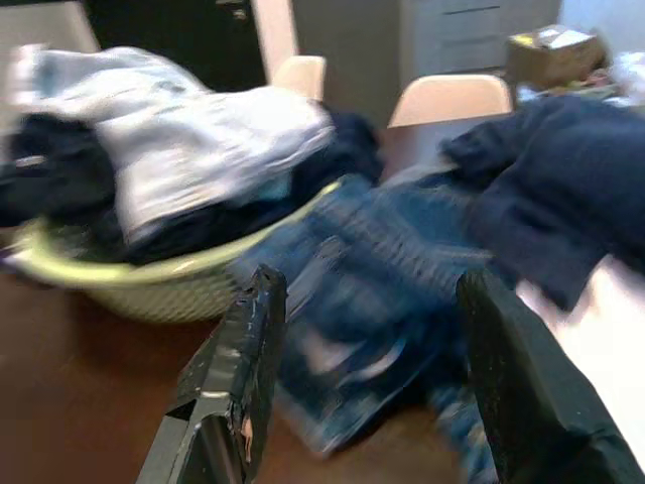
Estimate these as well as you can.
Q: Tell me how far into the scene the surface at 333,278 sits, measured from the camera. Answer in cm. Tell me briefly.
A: Depth: 22.5 cm.
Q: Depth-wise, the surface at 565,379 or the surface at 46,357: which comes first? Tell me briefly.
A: I'd say the surface at 565,379.
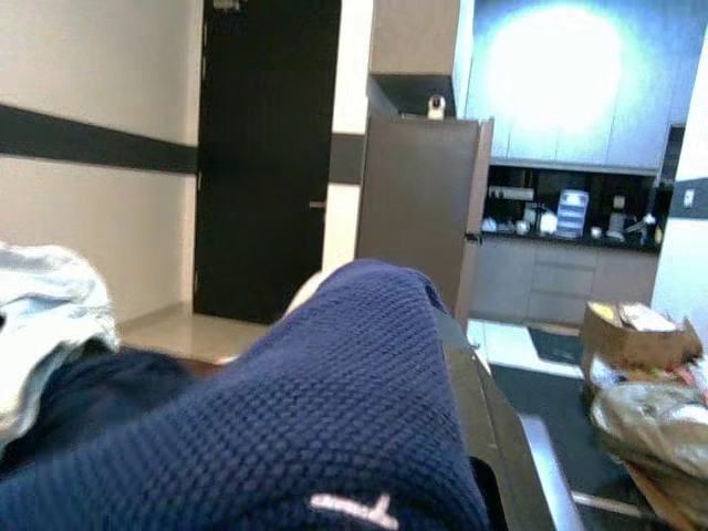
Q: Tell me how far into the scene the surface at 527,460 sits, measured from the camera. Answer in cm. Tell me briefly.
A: Depth: 6.8 cm.
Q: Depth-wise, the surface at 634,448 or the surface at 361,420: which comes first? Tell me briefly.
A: I'd say the surface at 361,420.
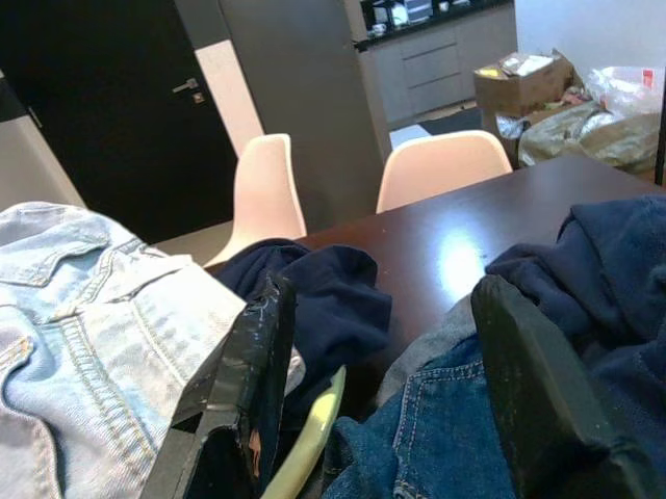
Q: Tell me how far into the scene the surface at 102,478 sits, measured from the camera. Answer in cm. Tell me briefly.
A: Depth: 14.9 cm.
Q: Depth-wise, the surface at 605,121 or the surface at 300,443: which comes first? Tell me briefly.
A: I'd say the surface at 300,443.
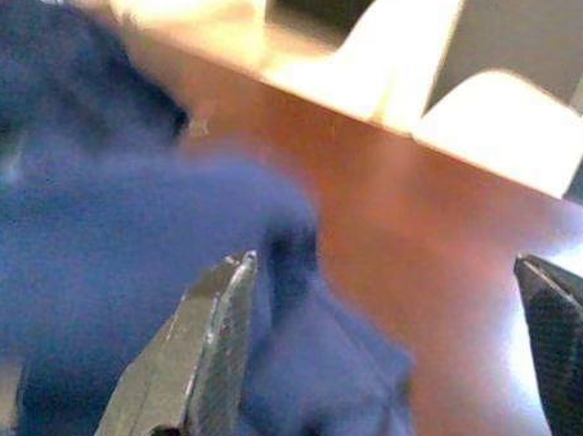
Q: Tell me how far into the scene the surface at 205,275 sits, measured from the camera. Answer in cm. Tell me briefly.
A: Depth: 10.0 cm.
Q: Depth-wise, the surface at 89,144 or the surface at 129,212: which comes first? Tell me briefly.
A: I'd say the surface at 129,212.
